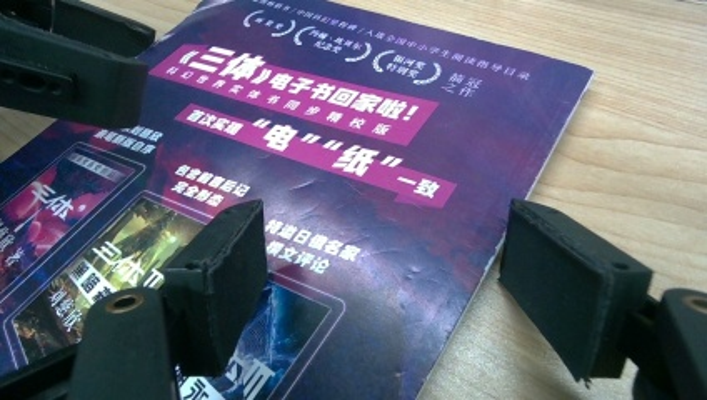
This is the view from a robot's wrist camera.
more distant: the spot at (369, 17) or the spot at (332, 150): the spot at (369, 17)
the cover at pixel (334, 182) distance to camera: 11.8 cm
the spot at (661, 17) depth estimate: 14.8 cm
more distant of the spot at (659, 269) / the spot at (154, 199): the spot at (154, 199)
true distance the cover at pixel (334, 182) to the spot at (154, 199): 6.5 cm
